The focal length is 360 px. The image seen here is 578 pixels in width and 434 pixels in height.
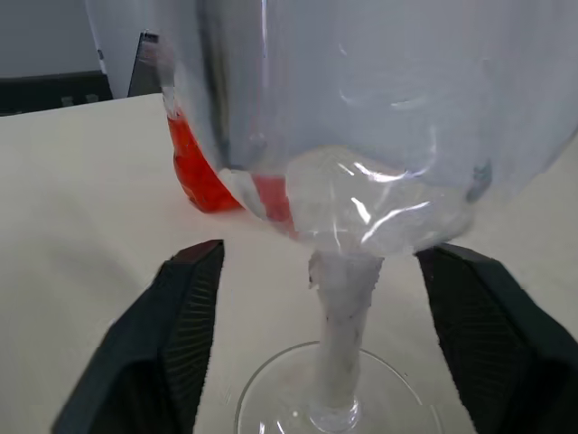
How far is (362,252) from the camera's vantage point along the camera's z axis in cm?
8.2

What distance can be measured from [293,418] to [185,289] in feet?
0.293

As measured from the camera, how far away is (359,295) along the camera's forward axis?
0.304 feet

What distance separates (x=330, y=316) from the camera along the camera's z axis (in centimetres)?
9.9

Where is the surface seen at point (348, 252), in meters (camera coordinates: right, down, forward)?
(0.015, 0.009, 0.082)

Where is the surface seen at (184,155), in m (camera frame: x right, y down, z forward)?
(-0.065, -0.039, 0.237)

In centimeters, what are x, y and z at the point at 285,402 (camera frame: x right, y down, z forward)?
(0.1, 7.3, 13.6)

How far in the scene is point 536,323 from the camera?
61 mm

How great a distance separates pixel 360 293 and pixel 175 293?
48 millimetres

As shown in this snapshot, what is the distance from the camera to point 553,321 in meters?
0.061

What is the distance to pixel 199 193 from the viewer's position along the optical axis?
0.250 m

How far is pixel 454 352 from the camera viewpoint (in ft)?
0.255

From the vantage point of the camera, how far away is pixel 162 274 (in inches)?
2.89

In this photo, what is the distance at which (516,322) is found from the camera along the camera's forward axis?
61 mm
